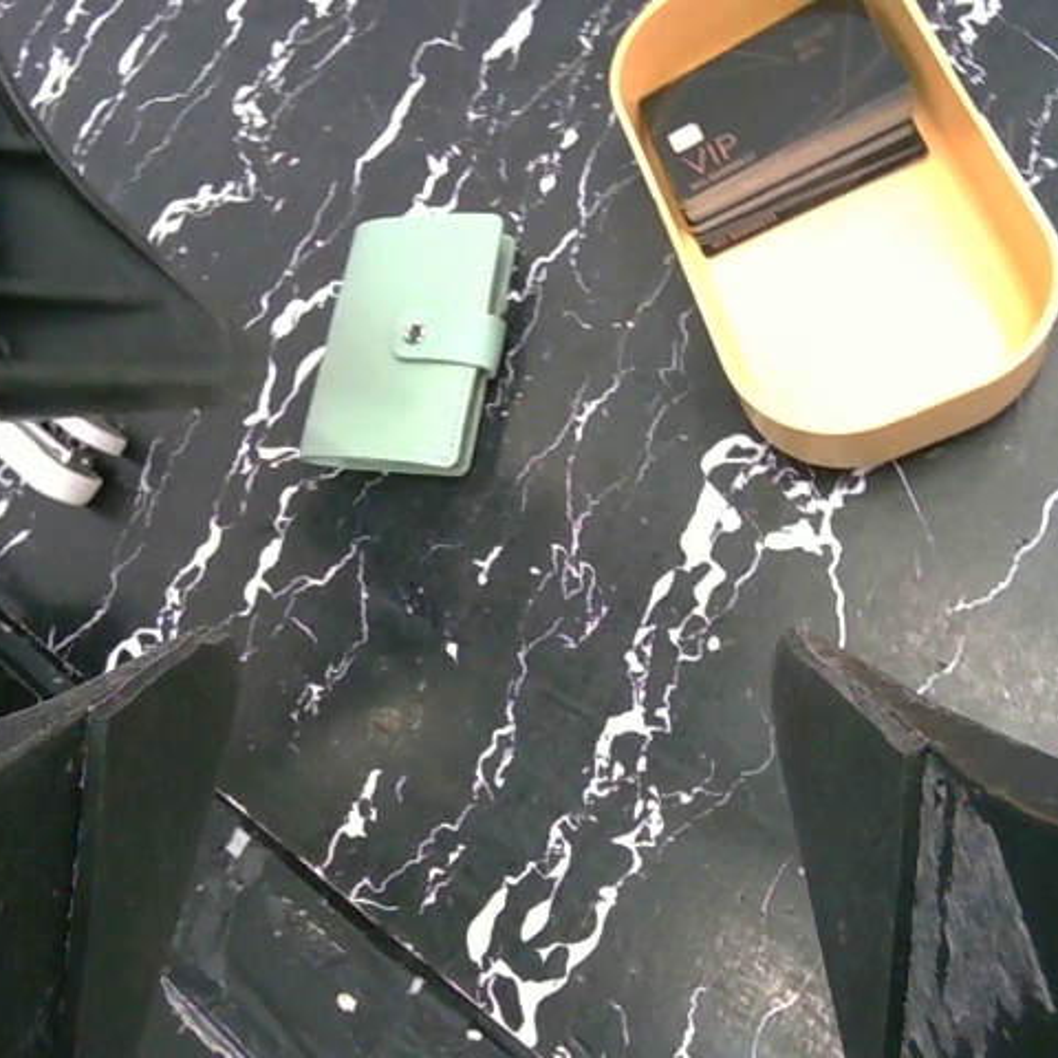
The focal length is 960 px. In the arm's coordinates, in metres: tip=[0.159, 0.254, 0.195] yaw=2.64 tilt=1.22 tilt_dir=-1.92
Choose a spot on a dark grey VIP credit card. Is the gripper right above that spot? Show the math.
Dark grey VIP credit card: pixel (816, 71)
Spot straight below the gripper: (740, 752)
Gap right in the picture ~ 0.052 m
Gap up in the picture ~ 0.232 m
Picture right, in the arm's axes = (cos(yaw), sin(yaw)) = (cos(2.64), sin(2.64)) = (-0.877, 0.481)
Picture up, in the arm's axes = (-sin(yaw), cos(yaw)) = (-0.481, -0.877)
Move = gap right * picture right + gap up * picture up = 0.052 * (-0.877, 0.481) + 0.232 * (-0.481, -0.877) = (-0.157, -0.178) m
Target = tip + move = (0.159, 0.254) + (-0.157, -0.178) = (0.002, 0.076) m
Length of the move = sqrt((-0.157)**2 + (-0.178)**2) = 0.237 m
Lined up (within 0.02 m)? 0.237 >= 0.02, so no
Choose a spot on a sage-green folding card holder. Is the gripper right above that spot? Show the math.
Sage-green folding card holder: pixel (413, 340)
Spot straight below the gripper: (740, 752)
Gap right in the picture ~ -0.110 m
Gap up in the picture ~ 0.161 m
Picture right, in the arm's axes = (cos(yaw), sin(yaw)) = (cos(2.64), sin(2.64)) = (-0.877, 0.481)
Picture up, in the arm's axes = (-sin(yaw), cos(yaw)) = (-0.481, -0.877)
Move = gap right * picture right + gap up * picture up = -0.110 * (-0.877, 0.481) + 0.161 * (-0.481, -0.877) = (0.019, -0.194) m
Target = tip + move = (0.159, 0.254) + (0.019, -0.194) = (0.178, 0.060) m
Length of the move = sqrt(0.019**2 + (-0.194)**2) = 0.195 m
Lined up (within 0.02 m)? 0.195 >= 0.02, so no
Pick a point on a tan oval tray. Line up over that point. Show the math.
Tan oval tray: pixel (880, 307)
Spot straight below the gripper: (740, 752)
Gap right in the picture ~ 0.061 m
Gap up in the picture ~ 0.146 m
Picture right, in the arm's axes = (cos(yaw), sin(yaw)) = (cos(2.64), sin(2.64)) = (-0.877, 0.481)
Picture up, in the arm's axes = (-sin(yaw), cos(yaw)) = (-0.481, -0.877)
Move = gap right * picture right + gap up * picture up = 0.061 * (-0.877, 0.481) + 0.146 * (-0.481, -0.877) = (-0.124, -0.099) m
Target = tip + move = (0.159, 0.254) + (-0.124, -0.099) = (0.035, 0.155) m
Length of the move = sqrt((-0.124)**2 + (-0.099)**2) = 0.159 m
Lined up to begin with (within 0.02 m)? 0.159 >= 0.02, so no
